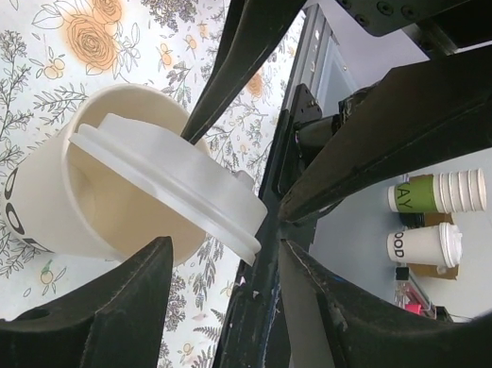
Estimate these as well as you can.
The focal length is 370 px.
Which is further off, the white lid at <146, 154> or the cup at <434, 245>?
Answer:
The cup lies farther out.
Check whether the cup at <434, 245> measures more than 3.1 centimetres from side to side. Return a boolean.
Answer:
true
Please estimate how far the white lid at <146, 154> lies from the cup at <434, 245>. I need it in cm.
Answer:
I'd say 75.2 centimetres.
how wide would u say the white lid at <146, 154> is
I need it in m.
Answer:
About 0.021 metres across.
